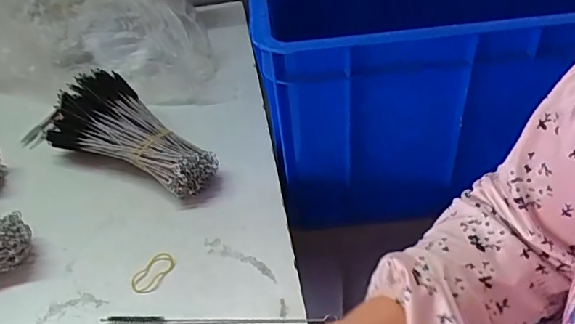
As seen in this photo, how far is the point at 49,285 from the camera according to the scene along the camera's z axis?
456 mm

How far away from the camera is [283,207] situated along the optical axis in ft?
1.657

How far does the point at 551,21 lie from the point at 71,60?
553mm

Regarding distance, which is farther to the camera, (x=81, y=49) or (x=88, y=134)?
(x=81, y=49)

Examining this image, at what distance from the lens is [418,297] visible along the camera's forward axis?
0.946 feet

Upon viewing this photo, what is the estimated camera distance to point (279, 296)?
0.430 metres

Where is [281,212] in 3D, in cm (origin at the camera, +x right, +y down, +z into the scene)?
(-0.6, 5.1, 49.9)

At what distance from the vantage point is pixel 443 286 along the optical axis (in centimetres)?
29.6

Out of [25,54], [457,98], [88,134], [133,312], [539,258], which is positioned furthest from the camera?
[25,54]

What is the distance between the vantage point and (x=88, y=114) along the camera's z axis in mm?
554

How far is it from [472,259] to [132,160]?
1.203 feet

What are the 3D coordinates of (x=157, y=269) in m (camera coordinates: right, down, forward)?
(-0.120, 0.099, 0.460)

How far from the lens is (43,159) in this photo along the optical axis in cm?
58.9

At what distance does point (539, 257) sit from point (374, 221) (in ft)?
0.872

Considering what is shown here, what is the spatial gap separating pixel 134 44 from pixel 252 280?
0.381 meters

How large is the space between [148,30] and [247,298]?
390 millimetres

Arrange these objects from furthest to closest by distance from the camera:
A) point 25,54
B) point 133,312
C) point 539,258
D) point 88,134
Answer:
1. point 25,54
2. point 88,134
3. point 133,312
4. point 539,258

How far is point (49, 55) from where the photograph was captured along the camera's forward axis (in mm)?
647

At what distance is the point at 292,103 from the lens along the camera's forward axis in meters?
0.471

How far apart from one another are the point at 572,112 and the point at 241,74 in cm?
51.0

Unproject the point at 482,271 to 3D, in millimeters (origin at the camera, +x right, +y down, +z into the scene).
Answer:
(120, 67, 306)

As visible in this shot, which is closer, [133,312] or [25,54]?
[133,312]
